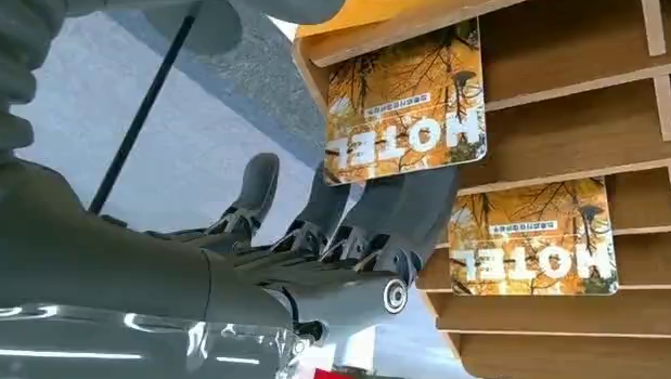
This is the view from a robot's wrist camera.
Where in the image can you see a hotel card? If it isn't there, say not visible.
(x=404, y=105)
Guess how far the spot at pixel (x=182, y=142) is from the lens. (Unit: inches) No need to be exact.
roughly 75 in
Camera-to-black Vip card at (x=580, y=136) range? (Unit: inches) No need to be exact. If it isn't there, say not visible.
not visible
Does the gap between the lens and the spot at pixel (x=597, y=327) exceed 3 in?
yes
